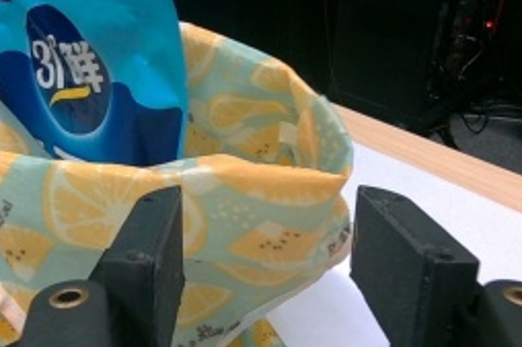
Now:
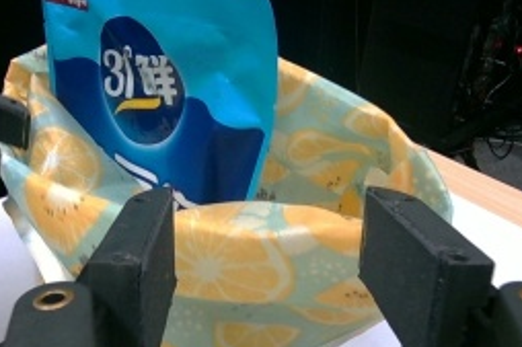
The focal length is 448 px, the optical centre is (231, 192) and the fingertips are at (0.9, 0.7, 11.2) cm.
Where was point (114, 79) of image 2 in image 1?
[44, 70]
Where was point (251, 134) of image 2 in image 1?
[172, 113]
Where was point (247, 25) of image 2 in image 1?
[151, 2]
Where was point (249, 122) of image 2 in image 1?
[169, 101]
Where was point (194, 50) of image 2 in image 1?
[110, 33]
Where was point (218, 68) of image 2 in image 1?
[135, 50]
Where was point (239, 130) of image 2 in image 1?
[161, 110]
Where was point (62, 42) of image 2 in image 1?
out of view
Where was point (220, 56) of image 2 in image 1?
[135, 37]
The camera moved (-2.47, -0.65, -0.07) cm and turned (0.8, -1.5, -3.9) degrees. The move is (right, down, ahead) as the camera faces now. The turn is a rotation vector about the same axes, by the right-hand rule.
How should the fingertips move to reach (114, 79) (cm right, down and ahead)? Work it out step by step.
Match in image 1: (44, 70)
Lens distortion: small
With the camera's turn undone = (44, 70) rotated by (-0.8, 1.5, 3.9) degrees = (67, 66)
Disparity in x = 67 − 114 = -47 px
Pixels from centre = 67 − 231 = -164 px
Depth = (focal length × move right − pixels from centre × move ahead) / disparity = (448 × (-2.47) − (-164) × (-0.07)) / (-47) = (-1106.56 − 11.48) / (-47) = -1118.04 / (-47) = 23.8 cm
Right of the camera = (x − centre x) × depth / focal length = (114 − 231) × 23.8 / 448 = -6.2 cm
Down from the camera = (y − centre y) × depth / focal length = (79 − 192) × 23.8 / 448 = -6.0 cm
Offset = (right, down, depth) − fingertips = (-6.2, -6.0, 23.8) − (0.9, 0.7, 11.2) = (-7.1, -6.7, 12.6) cm
If I closed now, would that point be between the fingertips? no
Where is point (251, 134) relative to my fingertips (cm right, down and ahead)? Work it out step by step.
Match in image 1: (172, 113)
Lens distortion: small
With the camera's turn undone = (172, 113) rotated by (-0.8, 1.5, 3.9) degrees = (189, 116)
Disparity in x = 189 − 251 = -62 px
Pixels from centre = 189 − 231 = -42 px
Depth = (focal length × move right − pixels from centre × move ahead) / disparity = (448 × (-2.47) − (-42) × (-0.07)) / (-62) = (-1106.56 − 2.94) / (-62) = -1109.5 / (-62) = 17.9 cm
Right of the camera = (x − centre x) × depth / focal length = (251 − 231) × 17.9 / 448 = 0.8 cm
Down from the camera = (y − centre y) × depth / focal length = (134 − 192) × 17.9 / 448 = -2.3 cm
Offset = (right, down, depth) − fingertips = (0.8, -2.3, 17.9) − (0.9, 0.7, 11.2) = (-0.1, -3.0, 6.7) cm
If I closed now, would that point be between the fingertips? no
